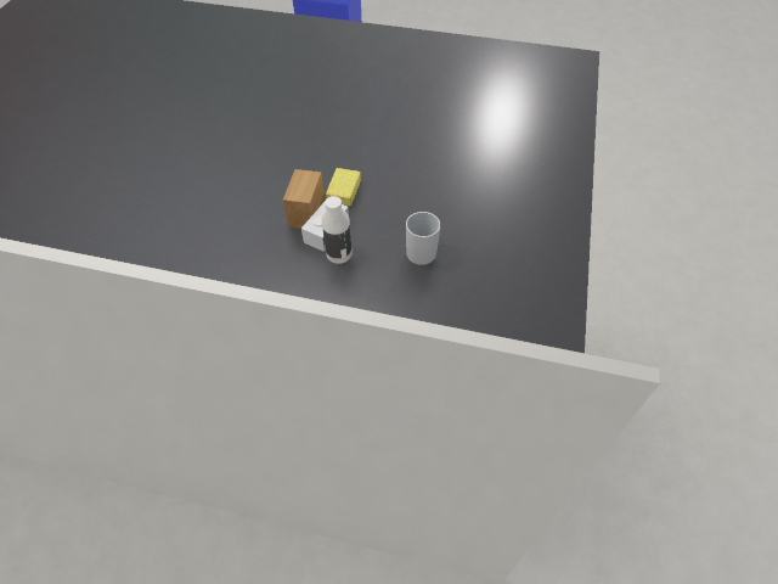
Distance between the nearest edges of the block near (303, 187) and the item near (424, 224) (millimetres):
203 mm
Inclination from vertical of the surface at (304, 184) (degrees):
90 deg
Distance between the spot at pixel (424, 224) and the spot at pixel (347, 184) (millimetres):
218 mm
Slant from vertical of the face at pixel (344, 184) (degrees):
90 deg
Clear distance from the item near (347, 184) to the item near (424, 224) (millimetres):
168 mm
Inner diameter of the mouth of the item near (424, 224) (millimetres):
63 mm
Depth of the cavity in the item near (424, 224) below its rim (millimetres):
81 mm
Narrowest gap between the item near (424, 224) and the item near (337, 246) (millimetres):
111 mm
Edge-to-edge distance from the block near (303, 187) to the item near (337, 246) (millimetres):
60 mm
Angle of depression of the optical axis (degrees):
54 deg
